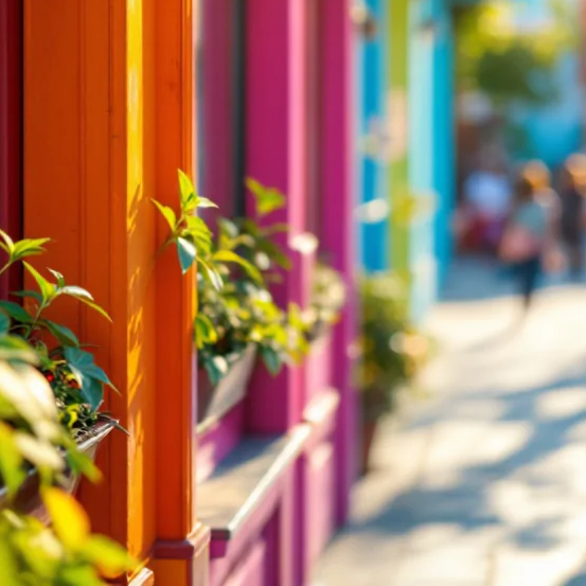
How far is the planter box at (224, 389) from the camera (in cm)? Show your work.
Edges: (253, 346), (197, 431)
Real size ≈ 27.1 cm
Apparent size = √((253 - 197)² + (431 - 346)²) = 102 px
Focal length ≈ 1450 px
Depth = focal length · real size / apparent size = 1450 · 27.1 / 102 = 385.2 cm
